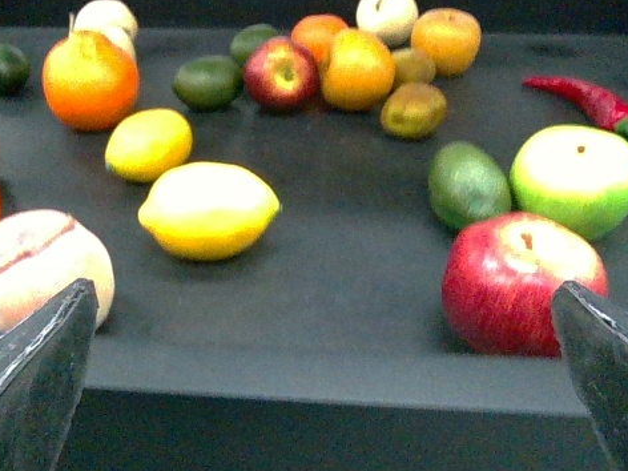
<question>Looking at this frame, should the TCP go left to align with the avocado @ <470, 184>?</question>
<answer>No.</answer>
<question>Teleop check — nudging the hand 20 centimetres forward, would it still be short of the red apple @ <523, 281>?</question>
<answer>No.</answer>
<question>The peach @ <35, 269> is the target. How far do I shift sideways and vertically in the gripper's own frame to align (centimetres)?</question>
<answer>Left: 13.1 centimetres and down: 10.5 centimetres.</answer>
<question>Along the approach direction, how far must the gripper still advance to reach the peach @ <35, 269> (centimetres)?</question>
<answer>13.5 centimetres.</answer>
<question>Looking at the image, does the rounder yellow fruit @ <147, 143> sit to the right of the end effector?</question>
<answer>No.</answer>
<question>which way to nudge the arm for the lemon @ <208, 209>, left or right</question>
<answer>Left.</answer>
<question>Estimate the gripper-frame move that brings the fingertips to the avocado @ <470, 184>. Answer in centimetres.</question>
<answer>Right: 13.3 centimetres, down: 12.6 centimetres and forward: 25.8 centimetres.</answer>
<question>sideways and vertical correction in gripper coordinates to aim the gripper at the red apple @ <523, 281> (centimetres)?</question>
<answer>Right: 11.0 centimetres and down: 9.8 centimetres.</answer>
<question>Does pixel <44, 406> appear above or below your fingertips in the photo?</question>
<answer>Below.</answer>
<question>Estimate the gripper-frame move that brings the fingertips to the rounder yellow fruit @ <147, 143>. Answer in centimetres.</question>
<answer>Left: 12.0 centimetres, down: 13.1 centimetres and forward: 33.5 centimetres.</answer>
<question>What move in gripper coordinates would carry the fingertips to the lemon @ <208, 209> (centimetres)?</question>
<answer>Left: 5.4 centimetres, down: 12.5 centimetres and forward: 22.1 centimetres.</answer>
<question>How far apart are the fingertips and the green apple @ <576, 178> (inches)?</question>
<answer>13.0 inches.</answer>
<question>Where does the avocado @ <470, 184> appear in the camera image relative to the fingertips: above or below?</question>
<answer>Above.</answer>
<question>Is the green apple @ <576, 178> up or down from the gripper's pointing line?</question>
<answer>Down.</answer>
